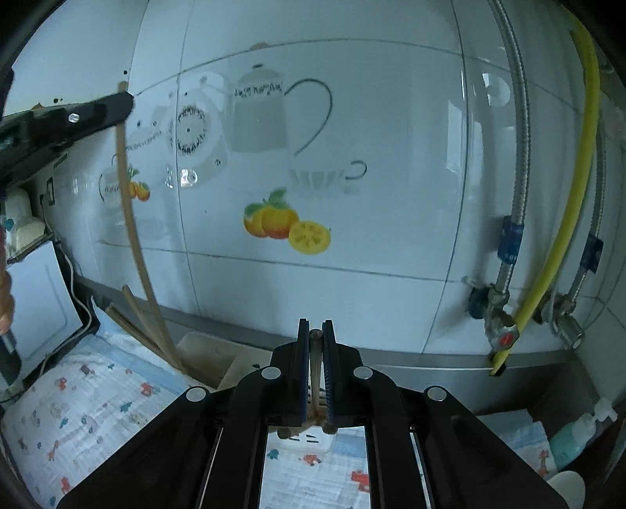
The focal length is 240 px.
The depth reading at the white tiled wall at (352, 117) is 194 millimeters.
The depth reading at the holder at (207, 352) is 266 millimeters.
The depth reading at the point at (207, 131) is 227 millimeters.
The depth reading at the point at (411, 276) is 245 millimeters.
